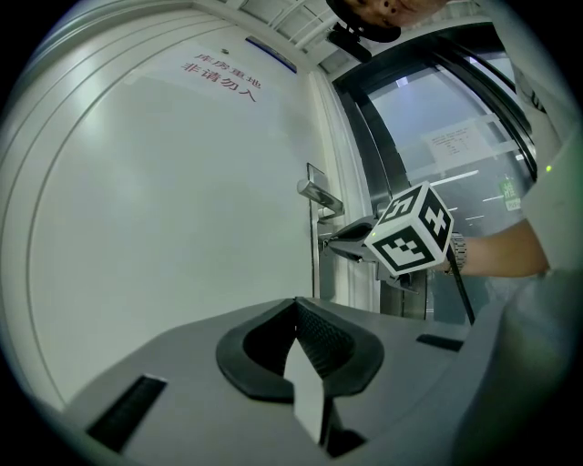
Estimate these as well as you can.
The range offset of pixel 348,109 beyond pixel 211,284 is 54.0 centimeters.
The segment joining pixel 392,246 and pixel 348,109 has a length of 102.9 centimeters.
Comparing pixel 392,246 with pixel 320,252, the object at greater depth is pixel 320,252.
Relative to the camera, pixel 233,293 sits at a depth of 16.1 centimeters.
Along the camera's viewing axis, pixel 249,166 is 20.6 centimeters out.
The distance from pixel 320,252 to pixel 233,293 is 18.3 centimeters.
